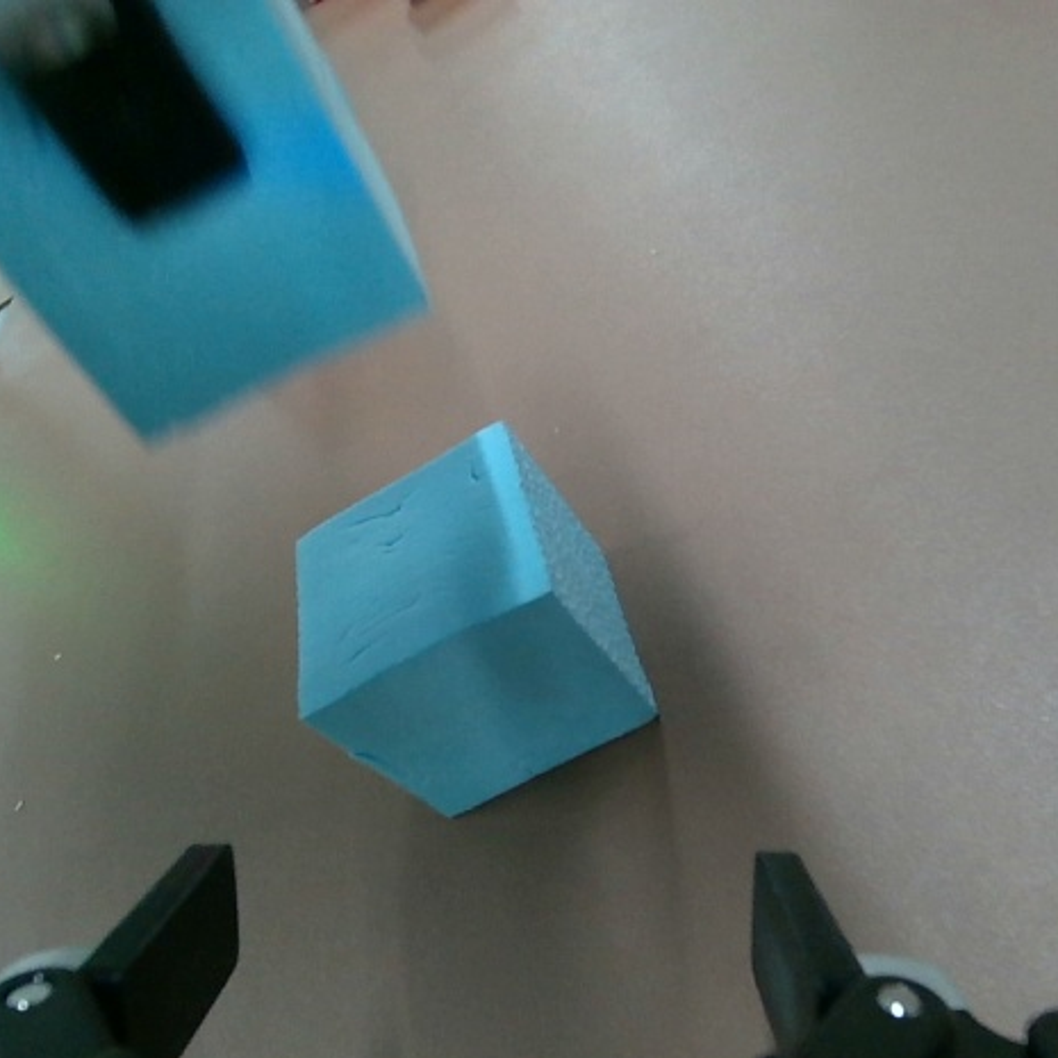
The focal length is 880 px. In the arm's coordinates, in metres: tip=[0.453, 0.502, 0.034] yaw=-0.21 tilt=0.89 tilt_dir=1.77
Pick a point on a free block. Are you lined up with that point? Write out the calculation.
Free block: at (467, 654)
Where the gripper would land if lowered vertically: (603, 930)
Gap right in the picture ≈ -0.004 m
Gap up in the picture ≈ 0.044 m
Picture right, in the arm's axes = (cos(yaw), sin(yaw)) = (cos(-0.21), sin(-0.21)) = (0.978, -0.208)
Picture up, in the arm's axes = (-sin(yaw), cos(yaw)) = (0.208, 0.978)
Move = gap right * picture right + gap up * picture up = -0.004 * (0.978, -0.208) + 0.044 * (0.208, 0.978) = (0.005, 0.044) m
Target = tip + move = (0.453, 0.502) + (0.005, 0.044) = (0.458, 0.546) m
Distance to move = sqrt(0.005^2 + 0.044^2) = 0.044 m
Lined up (within 0.02 m)? 0.044 >= 0.02, so no
